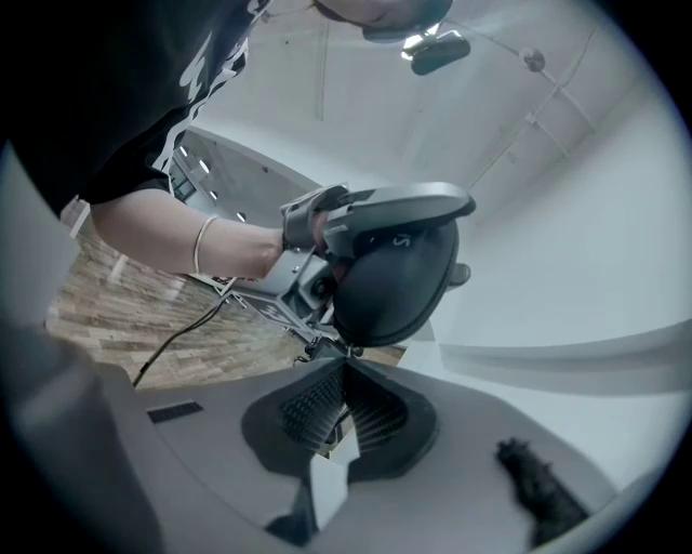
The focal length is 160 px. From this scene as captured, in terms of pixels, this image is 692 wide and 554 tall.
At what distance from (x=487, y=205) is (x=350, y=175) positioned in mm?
1713

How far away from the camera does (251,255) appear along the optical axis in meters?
0.143

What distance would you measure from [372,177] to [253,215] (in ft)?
22.927

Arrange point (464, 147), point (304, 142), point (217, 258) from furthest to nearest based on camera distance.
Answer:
point (304, 142), point (464, 147), point (217, 258)

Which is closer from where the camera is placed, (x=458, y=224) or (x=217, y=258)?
(x=217, y=258)

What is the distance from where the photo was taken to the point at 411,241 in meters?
0.107

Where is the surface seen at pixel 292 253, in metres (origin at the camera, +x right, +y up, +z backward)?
(-0.045, 0.017, -0.129)

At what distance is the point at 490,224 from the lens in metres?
1.530

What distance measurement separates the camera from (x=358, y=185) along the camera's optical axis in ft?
5.660

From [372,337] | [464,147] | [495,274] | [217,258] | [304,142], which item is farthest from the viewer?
[304,142]

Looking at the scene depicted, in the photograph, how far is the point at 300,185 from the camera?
1874mm

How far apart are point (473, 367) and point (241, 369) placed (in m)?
2.315

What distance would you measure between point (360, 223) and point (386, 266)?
40 millimetres

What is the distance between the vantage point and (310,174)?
169.8cm

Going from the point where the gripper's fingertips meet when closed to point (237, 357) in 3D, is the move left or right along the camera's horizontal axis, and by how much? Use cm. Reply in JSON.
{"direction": "left", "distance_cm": 142.6}

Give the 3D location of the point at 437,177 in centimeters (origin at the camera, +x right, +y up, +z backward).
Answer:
(126.1, 135.2, -192.2)

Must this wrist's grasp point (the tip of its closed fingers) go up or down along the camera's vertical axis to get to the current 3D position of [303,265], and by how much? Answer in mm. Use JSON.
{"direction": "up", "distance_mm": 59}

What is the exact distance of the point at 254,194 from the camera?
525.9 cm

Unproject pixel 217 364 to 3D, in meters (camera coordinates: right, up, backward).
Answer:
(-1.354, -0.939, -1.311)

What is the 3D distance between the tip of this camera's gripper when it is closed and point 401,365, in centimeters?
162.2

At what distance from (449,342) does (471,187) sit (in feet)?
5.811

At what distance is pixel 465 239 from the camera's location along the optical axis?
5.638ft

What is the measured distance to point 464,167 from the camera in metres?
1.569

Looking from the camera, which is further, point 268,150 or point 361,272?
point 268,150

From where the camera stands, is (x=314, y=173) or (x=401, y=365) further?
(x=314, y=173)

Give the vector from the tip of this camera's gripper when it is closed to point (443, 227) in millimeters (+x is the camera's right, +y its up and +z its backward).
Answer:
(77, 87, 0)

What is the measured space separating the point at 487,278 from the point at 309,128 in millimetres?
3069
